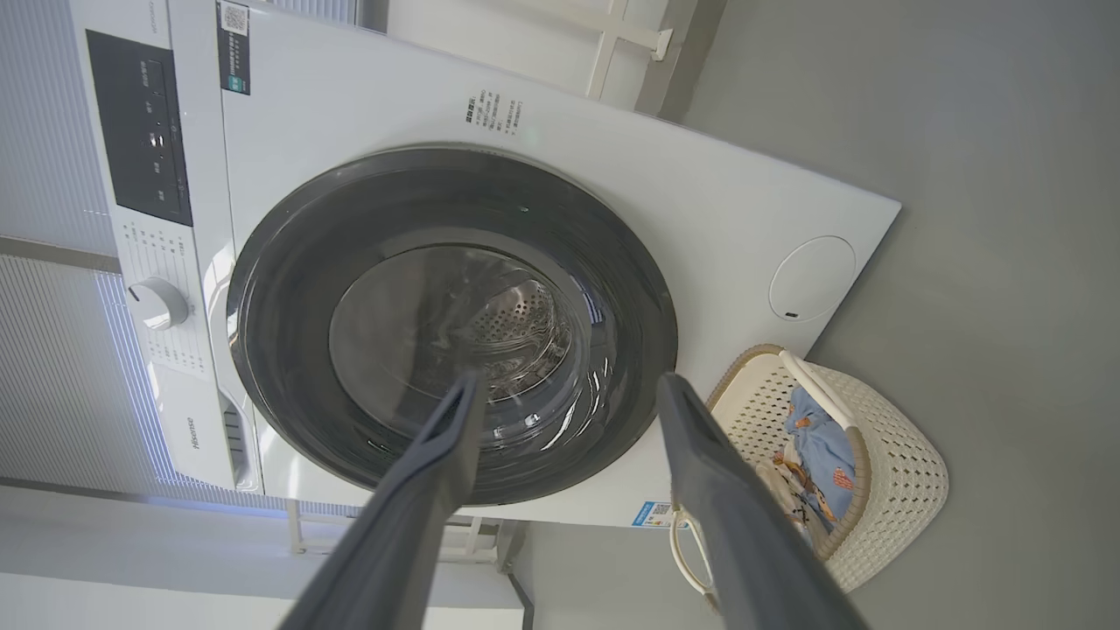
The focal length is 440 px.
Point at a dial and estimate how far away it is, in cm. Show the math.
Position in the image: (157, 303)
Edges: (148, 278), (167, 328)
Apparent size = √((167 - 148)² + (328 - 278)²) = 53 px
Real size ≈ 5.2 cm
Depth = focal length × real size / apparent size = 440 × 5.2 / 53 = 43.2 cm
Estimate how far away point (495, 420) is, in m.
0.569
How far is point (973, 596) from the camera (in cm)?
34.2
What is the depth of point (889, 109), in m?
0.517
